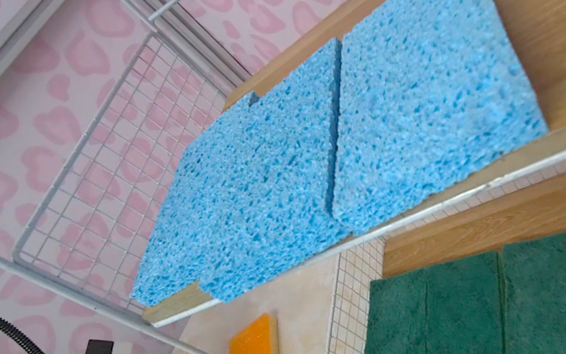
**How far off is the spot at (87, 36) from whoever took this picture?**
I'd estimate 78.4cm.

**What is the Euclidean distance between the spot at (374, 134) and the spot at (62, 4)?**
Straight line: 73.4cm.

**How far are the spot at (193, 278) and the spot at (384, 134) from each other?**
It's about 13.3cm.

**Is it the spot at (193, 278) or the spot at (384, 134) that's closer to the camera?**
The spot at (384, 134) sits closer.

